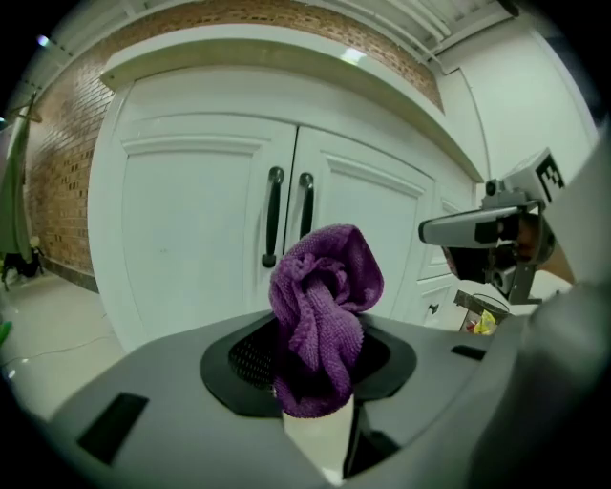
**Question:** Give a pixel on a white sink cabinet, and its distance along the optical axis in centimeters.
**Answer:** (192, 240), 15 cm

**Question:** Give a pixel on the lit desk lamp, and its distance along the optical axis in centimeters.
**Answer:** Not in frame

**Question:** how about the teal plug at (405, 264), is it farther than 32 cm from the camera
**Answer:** Teal plug not visible

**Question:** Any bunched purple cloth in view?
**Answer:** Yes

